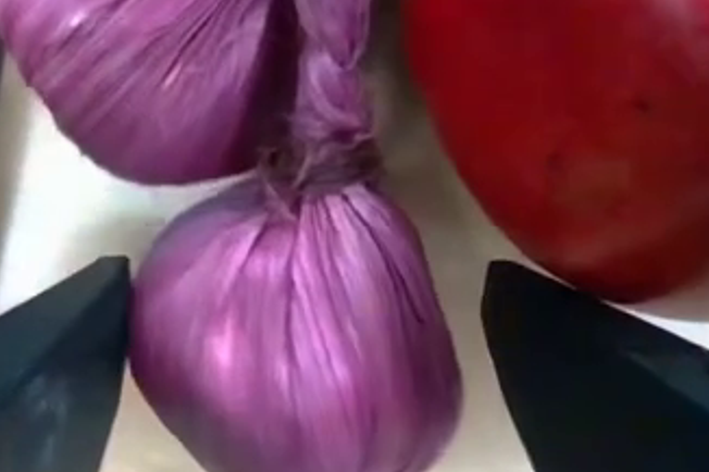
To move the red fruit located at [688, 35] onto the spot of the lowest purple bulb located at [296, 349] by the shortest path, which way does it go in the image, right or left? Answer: Left.
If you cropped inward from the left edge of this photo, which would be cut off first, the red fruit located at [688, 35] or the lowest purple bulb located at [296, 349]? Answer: The lowest purple bulb.
